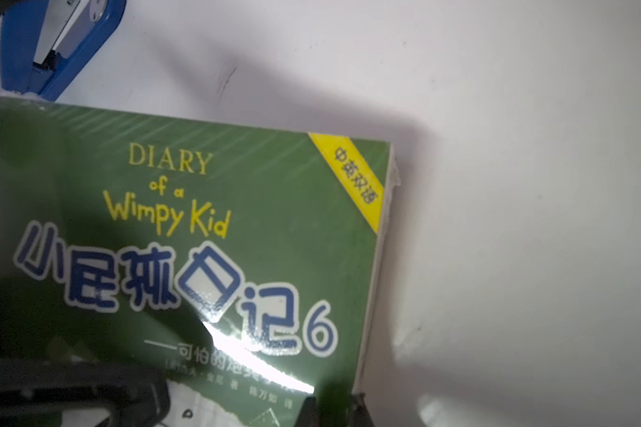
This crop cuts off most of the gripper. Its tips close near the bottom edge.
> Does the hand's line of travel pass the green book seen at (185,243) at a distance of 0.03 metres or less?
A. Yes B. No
B
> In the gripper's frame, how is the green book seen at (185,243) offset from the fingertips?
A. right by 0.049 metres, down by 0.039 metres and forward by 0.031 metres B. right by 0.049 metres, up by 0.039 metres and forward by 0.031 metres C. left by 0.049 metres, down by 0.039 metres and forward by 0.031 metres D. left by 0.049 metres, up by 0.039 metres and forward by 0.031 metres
D
